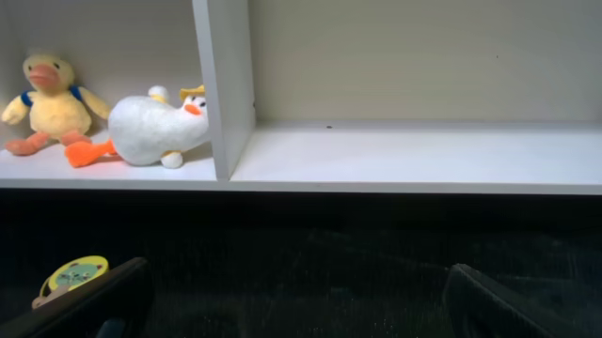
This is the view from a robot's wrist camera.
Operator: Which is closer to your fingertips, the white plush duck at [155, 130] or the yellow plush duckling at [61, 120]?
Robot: the white plush duck
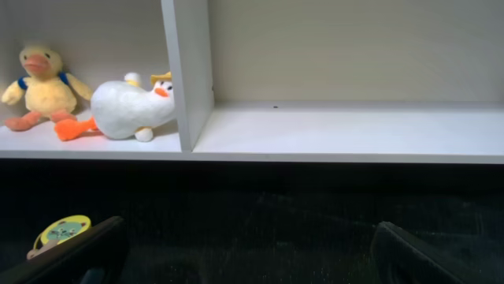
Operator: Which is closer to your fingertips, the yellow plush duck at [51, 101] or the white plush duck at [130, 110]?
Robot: the white plush duck
